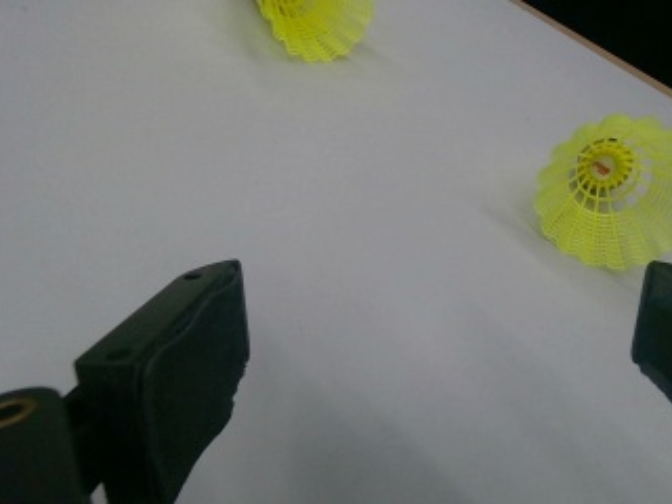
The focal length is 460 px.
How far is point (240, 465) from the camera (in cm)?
11.4
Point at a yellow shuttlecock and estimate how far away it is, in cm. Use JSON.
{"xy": [622, 183], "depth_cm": 22.8}
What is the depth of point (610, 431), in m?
0.15
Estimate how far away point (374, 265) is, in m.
0.17
